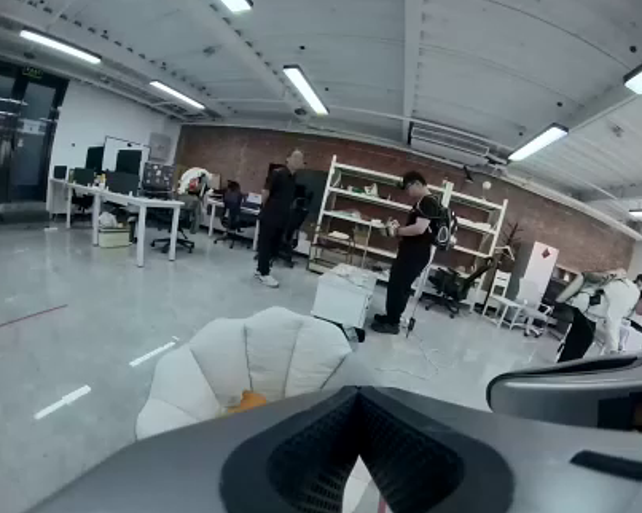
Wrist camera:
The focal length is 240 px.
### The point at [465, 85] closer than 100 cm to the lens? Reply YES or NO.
NO.

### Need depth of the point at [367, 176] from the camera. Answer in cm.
398.5 cm.

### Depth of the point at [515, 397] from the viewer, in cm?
8.7 cm.

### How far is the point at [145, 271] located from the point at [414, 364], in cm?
286.7 cm.

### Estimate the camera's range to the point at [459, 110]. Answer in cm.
276.6 cm.

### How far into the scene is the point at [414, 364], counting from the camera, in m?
1.772 m.

